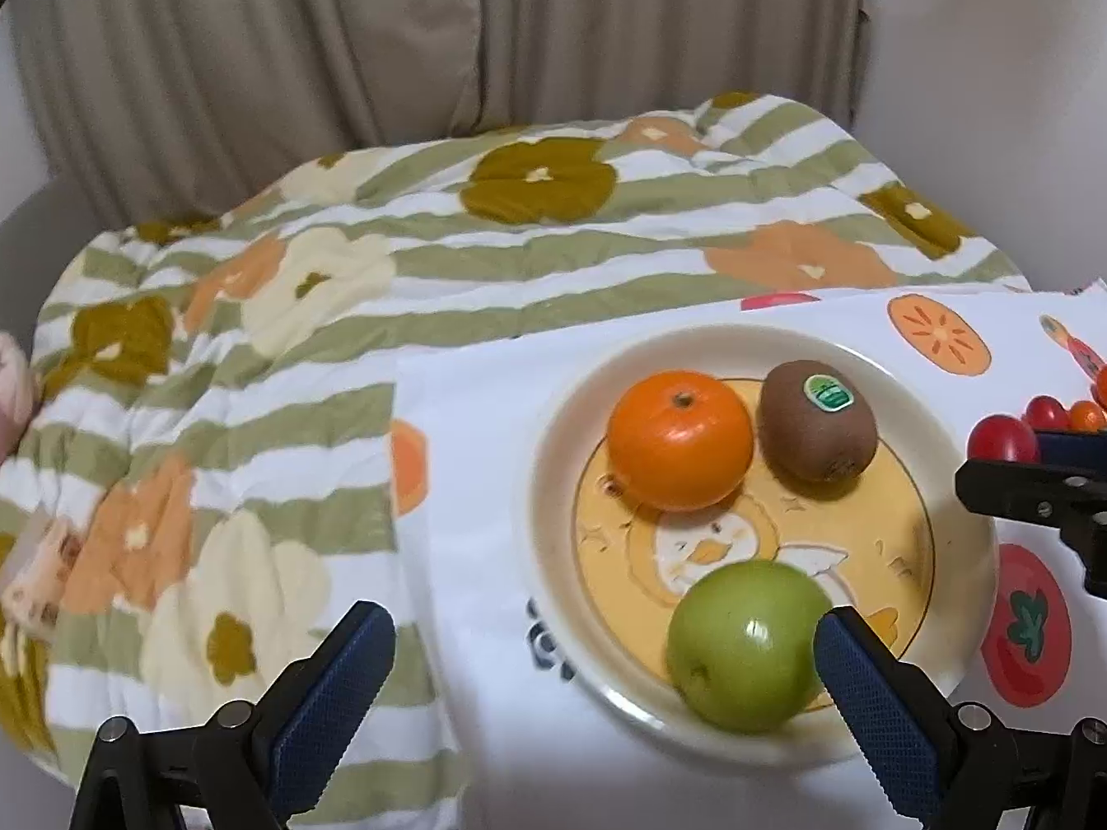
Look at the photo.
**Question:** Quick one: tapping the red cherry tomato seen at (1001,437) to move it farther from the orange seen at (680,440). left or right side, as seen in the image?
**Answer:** left

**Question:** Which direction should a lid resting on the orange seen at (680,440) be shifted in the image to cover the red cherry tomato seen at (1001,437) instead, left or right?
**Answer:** right

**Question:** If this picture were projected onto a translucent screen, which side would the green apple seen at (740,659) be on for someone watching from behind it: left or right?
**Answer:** left

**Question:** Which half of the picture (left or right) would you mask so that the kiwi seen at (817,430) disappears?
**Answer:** right

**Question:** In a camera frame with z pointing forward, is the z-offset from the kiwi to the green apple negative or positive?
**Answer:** negative

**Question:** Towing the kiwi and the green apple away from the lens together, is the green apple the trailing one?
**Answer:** yes

